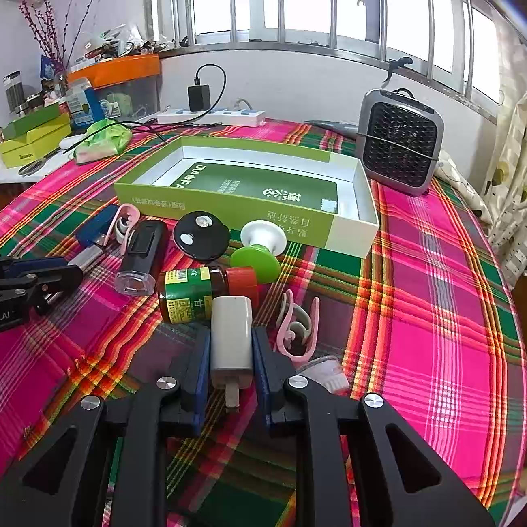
1. Held up as a printed transparency and seen from its printed side, which side of the grey fan heater would the black disc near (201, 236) be on, left or right?
(A) left
(B) right
(A) left
2. Turn this picture upside down. Is the black disc then on the left or right of the grey fan heater?
(A) left
(B) right
(B) right
3. The green box near (350, 231) would fall on which page of a book spread, right or left, if the image is printed mirrored?
(A) right
(B) left
(B) left
4. The green box near (350, 231) would fall on which page of a book spread, right or left, if the image is printed as-is?
(A) right
(B) left
(A) right
5. If the black disc were perfectly sharp in this shot, would any blur on the white power strip come from it being in front of the focus or behind the focus?
(A) behind the focus
(B) in front of the focus
(A) behind the focus
